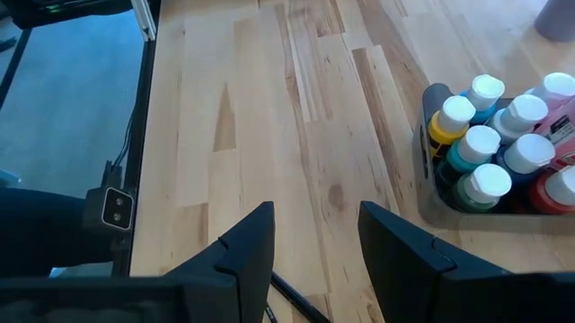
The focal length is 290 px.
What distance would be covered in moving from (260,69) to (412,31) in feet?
0.767

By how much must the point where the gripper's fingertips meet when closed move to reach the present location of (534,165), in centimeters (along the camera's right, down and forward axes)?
(17.8, -1.5, 11.7)

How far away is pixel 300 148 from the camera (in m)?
0.373

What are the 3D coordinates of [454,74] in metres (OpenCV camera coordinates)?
(0.216, -0.116, 0.389)

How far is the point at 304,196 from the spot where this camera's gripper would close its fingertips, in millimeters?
237

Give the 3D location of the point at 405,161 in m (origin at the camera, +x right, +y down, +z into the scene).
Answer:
(0.134, 0.001, 0.347)

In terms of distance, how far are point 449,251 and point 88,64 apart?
219.7cm

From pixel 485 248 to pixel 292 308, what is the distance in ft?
0.676

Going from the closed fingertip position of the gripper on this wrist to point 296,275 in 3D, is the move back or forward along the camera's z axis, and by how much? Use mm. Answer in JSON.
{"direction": "forward", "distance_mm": 198}

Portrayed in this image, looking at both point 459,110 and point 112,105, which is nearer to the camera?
point 459,110

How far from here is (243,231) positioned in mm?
78

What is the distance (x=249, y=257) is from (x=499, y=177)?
0.230 metres

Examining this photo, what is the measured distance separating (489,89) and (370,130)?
0.139 m

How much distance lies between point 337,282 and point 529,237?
0.201 meters

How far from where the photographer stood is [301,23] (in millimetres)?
471

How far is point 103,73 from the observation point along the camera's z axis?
1689mm

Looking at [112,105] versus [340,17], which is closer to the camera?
[340,17]

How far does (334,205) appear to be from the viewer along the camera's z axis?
0.335 metres

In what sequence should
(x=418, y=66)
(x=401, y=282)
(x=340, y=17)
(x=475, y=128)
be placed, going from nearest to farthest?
(x=401, y=282)
(x=475, y=128)
(x=418, y=66)
(x=340, y=17)

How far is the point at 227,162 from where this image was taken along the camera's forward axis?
0.378 meters

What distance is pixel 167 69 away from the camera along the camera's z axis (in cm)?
46.6

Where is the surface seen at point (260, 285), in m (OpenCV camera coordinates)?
(-0.009, 0.033, 0.077)

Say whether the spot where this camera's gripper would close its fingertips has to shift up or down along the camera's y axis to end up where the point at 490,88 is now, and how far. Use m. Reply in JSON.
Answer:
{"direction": "up", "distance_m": 0.083}

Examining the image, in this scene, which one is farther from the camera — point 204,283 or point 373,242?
point 373,242

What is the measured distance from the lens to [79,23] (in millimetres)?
1946

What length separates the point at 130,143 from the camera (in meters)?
0.409

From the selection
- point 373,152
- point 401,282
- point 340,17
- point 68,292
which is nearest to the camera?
point 68,292
